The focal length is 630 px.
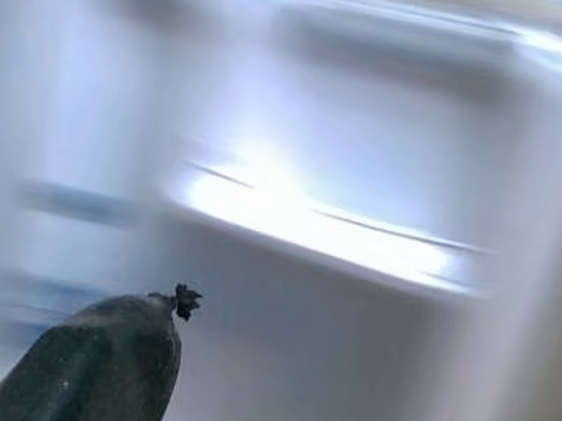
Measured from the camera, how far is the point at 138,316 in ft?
0.28

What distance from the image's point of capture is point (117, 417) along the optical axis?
75 millimetres

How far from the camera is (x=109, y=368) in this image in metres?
0.07

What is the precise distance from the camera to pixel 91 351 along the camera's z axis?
7.2 centimetres

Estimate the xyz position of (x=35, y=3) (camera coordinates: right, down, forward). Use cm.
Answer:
(-17.0, -14.4, 45.7)

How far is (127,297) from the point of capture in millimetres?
93

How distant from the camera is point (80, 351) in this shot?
0.07 meters

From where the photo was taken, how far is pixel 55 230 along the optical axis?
48.6 centimetres

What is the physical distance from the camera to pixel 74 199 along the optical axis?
483mm

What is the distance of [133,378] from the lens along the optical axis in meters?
0.08
